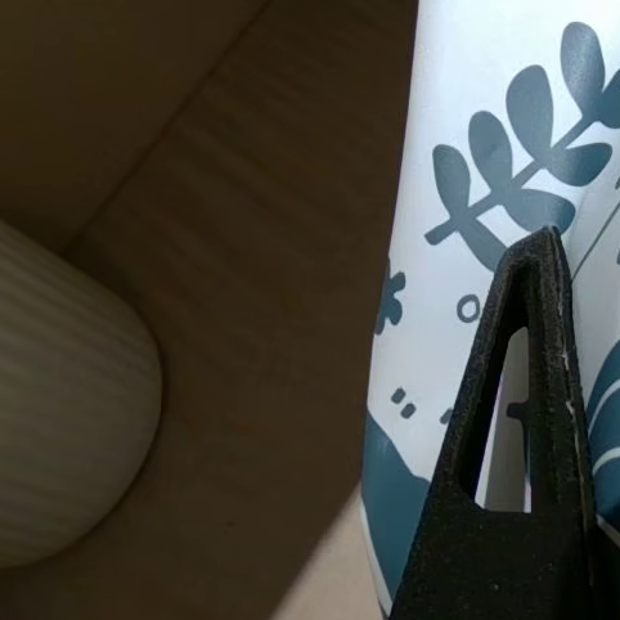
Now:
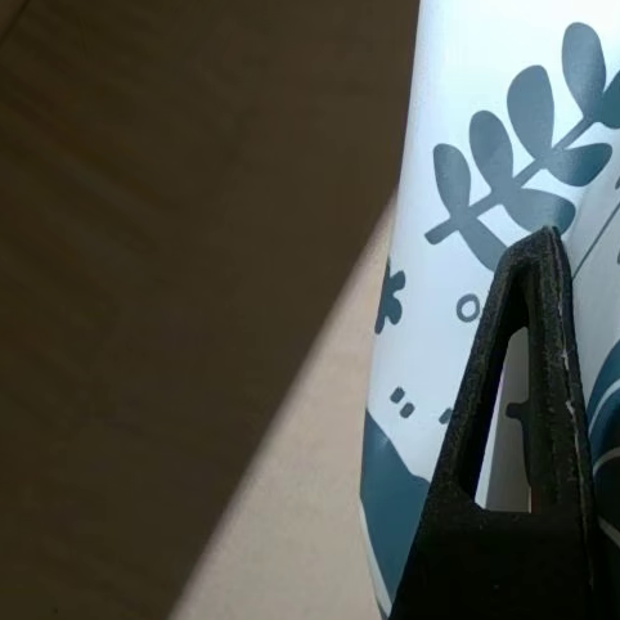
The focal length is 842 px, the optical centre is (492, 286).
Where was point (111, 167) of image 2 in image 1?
[292, 187]
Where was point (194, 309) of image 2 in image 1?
[357, 301]
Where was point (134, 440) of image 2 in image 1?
[302, 397]
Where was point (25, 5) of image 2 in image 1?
[225, 54]
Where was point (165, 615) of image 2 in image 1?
[322, 532]
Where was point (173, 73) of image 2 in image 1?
[347, 118]
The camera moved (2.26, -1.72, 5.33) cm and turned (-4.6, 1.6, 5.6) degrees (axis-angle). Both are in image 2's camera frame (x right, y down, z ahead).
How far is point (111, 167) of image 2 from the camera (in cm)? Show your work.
Match in image 1: (292, 187)
Lens distortion: small
Corrected for the turn = (292, 187) rotated by (4.6, -1.6, -5.6) degrees = (252, 138)
Shift in x = 252 - 111 = 141 px
Pixels from centre = 252 - 492 = -240 px
Depth = (focal length × move right - pixels from centre × move ahead) / shift = (842 × 2.26 - (-240) × 5.33) / 141 = (1902.92 - (-1279.2)) / 141 = 3182.12 / 141 = 22.6 cm
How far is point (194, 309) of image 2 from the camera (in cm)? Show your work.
Match in image 1: (357, 301)
Lens distortion: small
Corrected for the turn = (357, 301) rotated by (4.6, -1.6, -5.6) degrees = (331, 248)
Shift in x = 331 - 194 = 137 px
Pixels from centre = 331 - 492 = -161 px
Depth = (focal length × move right - pixels from centre × move ahead) / shift = (842 × 2.26 - (-161) × 5.33) / 137 = (1902.92 - (-858.13)) / 137 = 2761.05 / 137 = 20.2 cm
